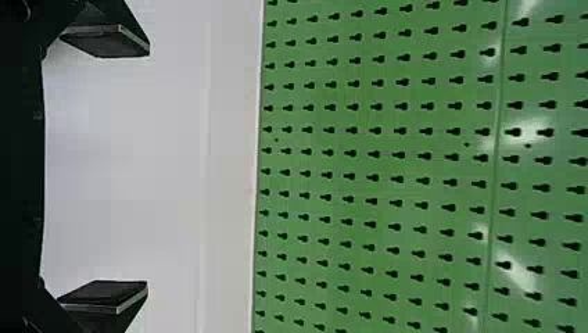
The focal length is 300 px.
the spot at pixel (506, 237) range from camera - 56.1cm
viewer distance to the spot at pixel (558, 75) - 53.0cm
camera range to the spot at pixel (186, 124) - 48.9cm
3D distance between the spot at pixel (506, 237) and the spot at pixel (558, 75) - 30.8cm
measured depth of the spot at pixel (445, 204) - 59.2cm
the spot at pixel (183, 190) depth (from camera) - 49.1cm
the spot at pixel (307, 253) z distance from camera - 68.8cm
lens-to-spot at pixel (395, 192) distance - 62.2cm
